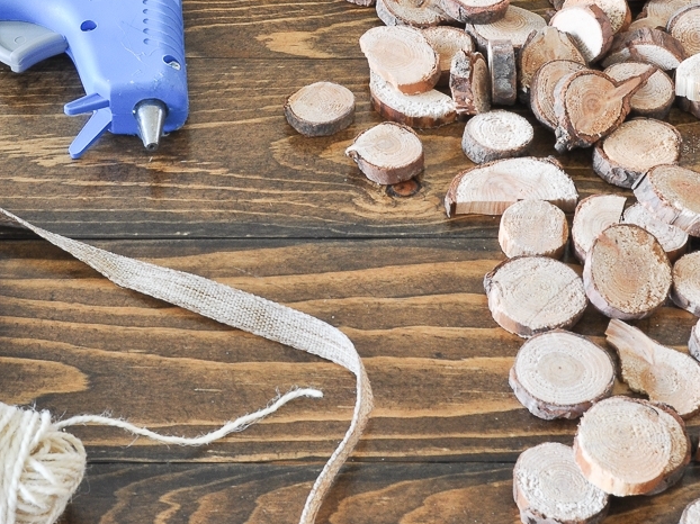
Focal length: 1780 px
The wood slice with bark edge near (509, 187): how long? In m, please. Roughly is fine. -> 0.04 m
Please tell me the depth of the blue glue gun as seen from the camera. In m, please. Roughly is fine. -> 0.63 m
